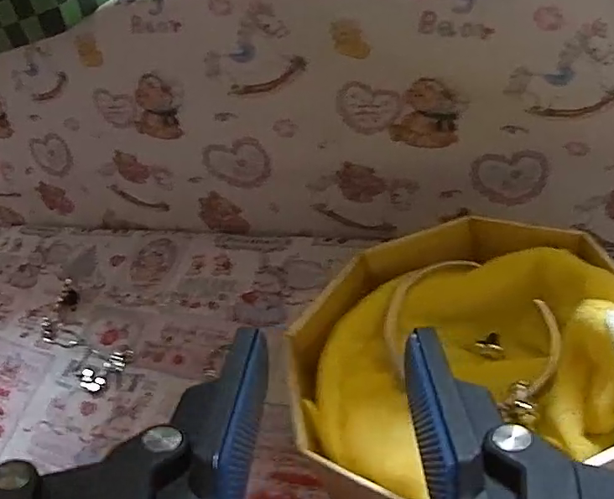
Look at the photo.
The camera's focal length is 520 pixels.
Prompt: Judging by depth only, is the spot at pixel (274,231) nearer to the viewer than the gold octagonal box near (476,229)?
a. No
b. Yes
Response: a.

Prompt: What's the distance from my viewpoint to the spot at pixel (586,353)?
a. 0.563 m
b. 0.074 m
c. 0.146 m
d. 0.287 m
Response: c.

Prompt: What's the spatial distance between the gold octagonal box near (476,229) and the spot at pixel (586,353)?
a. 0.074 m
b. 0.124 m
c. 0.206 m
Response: a.

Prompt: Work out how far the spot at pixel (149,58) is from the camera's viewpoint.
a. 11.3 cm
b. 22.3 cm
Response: b.

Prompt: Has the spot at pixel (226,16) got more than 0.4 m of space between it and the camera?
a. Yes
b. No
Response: b.

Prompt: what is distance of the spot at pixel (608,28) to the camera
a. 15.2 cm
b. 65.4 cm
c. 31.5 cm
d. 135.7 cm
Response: a.

